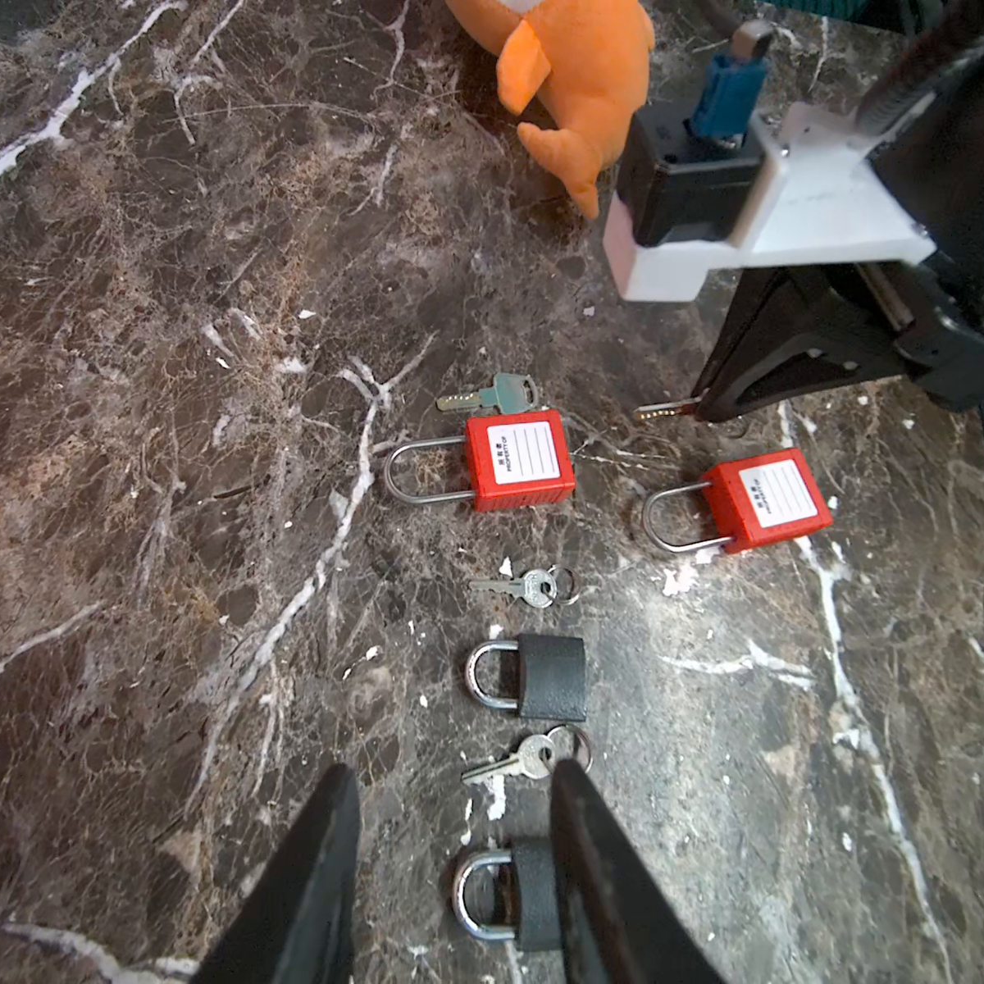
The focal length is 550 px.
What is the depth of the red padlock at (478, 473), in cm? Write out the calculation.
Real span ~ 4.1 cm
Edges: (472, 418), (483, 511)
Span in the image = sqrt((483 - 472)**2 + (511 - 418)**2) = 94 px
Distance from the camera = focal length * real span / span in the image = 550 * 4.1 / 94 = 24.0 cm
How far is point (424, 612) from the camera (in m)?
0.25
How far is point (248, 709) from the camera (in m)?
0.23
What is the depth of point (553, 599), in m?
0.25
